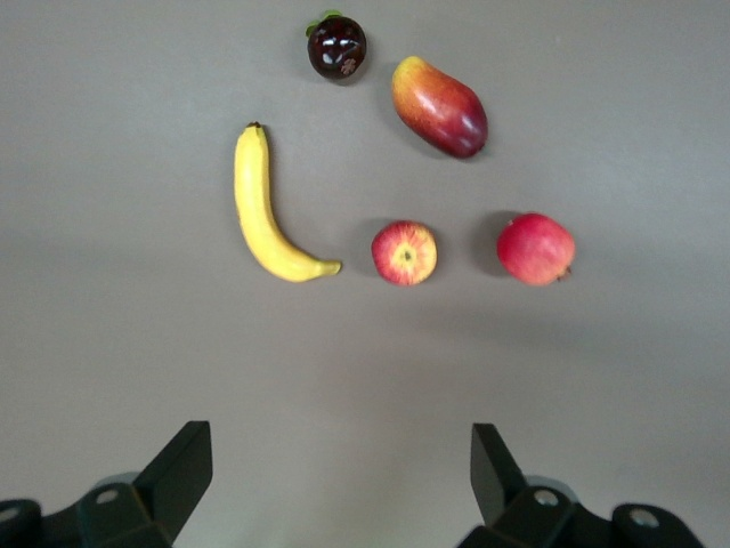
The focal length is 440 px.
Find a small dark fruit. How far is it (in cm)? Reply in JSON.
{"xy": [338, 45], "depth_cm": 43.9}
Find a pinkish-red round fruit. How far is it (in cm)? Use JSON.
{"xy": [536, 250], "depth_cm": 45.3}
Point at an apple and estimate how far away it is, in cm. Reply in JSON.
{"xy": [404, 248], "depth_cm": 46.7}
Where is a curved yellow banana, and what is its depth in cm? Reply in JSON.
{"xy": [269, 246], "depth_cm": 50.0}
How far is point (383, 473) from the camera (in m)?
0.60
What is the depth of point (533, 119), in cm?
48.9
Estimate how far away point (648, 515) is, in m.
0.09
